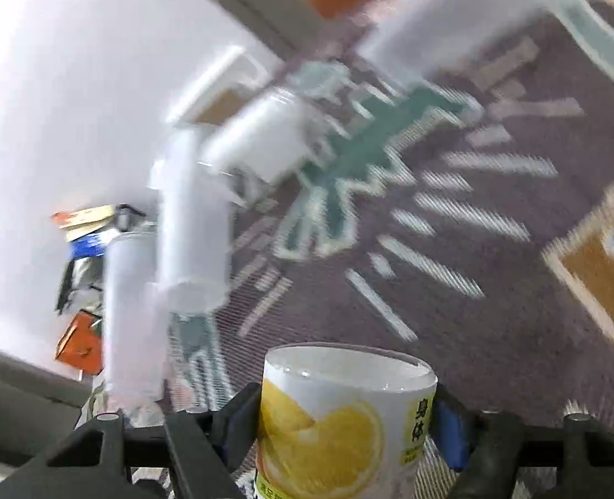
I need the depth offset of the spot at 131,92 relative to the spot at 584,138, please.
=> 138 cm.
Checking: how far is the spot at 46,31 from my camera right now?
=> 125 cm.
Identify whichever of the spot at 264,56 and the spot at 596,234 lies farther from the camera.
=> The spot at 264,56.
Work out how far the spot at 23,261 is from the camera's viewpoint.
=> 191 cm.
